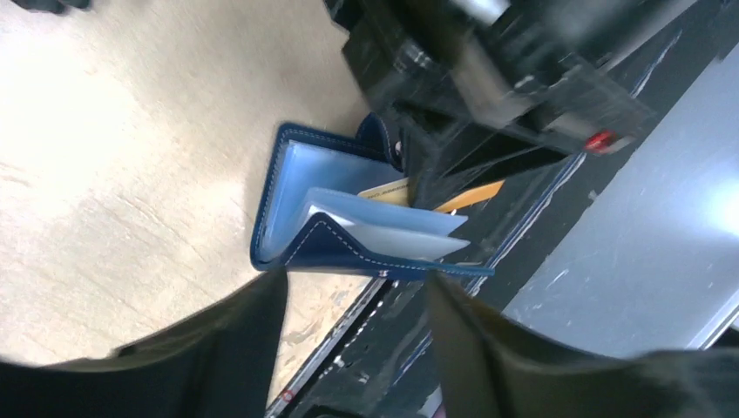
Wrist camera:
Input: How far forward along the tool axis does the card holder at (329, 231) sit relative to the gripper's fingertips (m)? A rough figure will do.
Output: 0.02
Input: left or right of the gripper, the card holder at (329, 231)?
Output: left
